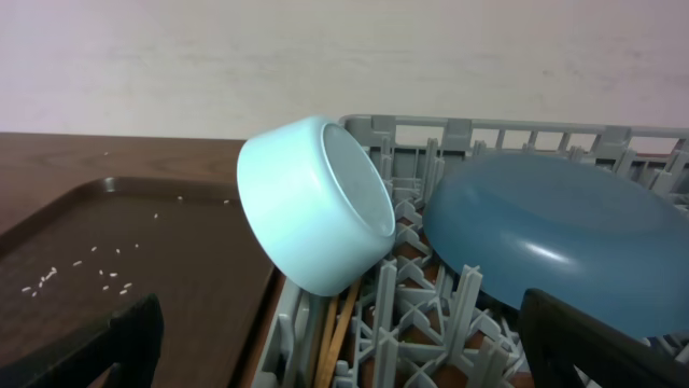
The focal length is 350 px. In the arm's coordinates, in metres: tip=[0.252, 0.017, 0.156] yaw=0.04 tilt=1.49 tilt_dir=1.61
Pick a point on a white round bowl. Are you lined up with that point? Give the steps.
White round bowl: pixel (317, 205)
Going straight down, the gripper lands: below the picture
Error right in the picture ≈ -0.012 m
Error up in the picture ≈ 0.093 m
Picture right, in the arm's axes = (cos(yaw), sin(yaw)) = (cos(0.04), sin(0.04)) = (0.999, 0.040)
Picture up, in the arm's axes = (-sin(yaw), cos(yaw)) = (-0.040, 0.999)
Move = error right * picture right + error up * picture up = -0.012 * (0.999, 0.040) + 0.093 * (-0.040, 0.999) = (-0.016, 0.092) m
New position = tip + move = (0.252, 0.017) + (-0.016, 0.092) = (0.236, 0.109) m
Length of the move = sqrt((-0.016)^2 + 0.092^2) = 0.093 m
Lined up (within 0.02 m)? 0.093 >= 0.02, so no
